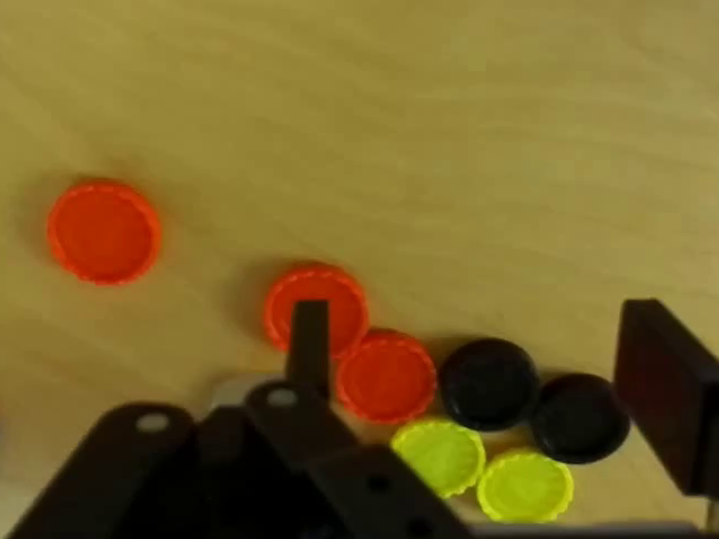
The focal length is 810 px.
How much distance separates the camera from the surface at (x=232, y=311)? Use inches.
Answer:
About 9.8in.
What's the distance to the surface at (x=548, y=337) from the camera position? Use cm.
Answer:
About 25.5cm.
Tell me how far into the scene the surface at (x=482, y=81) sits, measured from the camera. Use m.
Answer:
About 0.218m.
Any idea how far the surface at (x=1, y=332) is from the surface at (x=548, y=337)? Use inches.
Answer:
About 6.7in.
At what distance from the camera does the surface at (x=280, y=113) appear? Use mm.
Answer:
About 221mm.
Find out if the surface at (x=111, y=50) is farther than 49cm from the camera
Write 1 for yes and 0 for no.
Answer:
0
